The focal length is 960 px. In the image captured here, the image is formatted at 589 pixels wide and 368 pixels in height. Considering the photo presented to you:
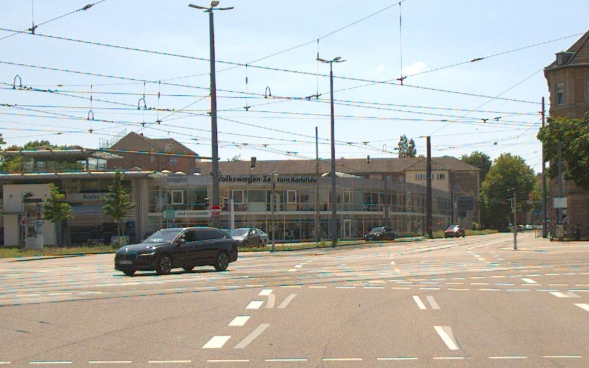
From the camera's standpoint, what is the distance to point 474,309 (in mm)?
18313

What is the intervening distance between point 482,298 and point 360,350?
29.5ft

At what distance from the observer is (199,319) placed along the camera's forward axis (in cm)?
1687

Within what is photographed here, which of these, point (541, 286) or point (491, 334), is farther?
point (541, 286)

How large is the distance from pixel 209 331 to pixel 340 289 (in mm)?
8524

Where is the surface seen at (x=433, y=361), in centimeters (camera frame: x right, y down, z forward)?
(167, 203, 1141)

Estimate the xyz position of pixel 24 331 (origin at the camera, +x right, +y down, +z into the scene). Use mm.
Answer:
(-4113, 2150, 14794)

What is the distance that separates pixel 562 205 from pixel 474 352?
65.0 m

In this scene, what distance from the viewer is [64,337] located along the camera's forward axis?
46.3ft

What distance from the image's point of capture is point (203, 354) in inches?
485

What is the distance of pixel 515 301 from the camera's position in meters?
20.1

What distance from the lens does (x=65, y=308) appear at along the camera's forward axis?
1865cm

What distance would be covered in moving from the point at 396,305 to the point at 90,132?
2516cm

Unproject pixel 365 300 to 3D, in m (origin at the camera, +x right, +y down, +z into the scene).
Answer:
(1.51, 2.36, 20.35)

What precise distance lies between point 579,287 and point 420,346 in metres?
12.1

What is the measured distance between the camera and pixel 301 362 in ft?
37.3

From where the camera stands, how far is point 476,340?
44.8 ft

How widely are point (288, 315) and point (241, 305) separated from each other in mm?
1939

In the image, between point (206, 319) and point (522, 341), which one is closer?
point (522, 341)

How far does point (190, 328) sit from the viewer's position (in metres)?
15.3

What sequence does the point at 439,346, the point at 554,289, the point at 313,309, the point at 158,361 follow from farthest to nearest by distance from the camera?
1. the point at 554,289
2. the point at 313,309
3. the point at 439,346
4. the point at 158,361

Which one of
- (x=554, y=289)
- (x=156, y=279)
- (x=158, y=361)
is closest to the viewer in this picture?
(x=158, y=361)

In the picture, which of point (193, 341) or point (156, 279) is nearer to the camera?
point (193, 341)
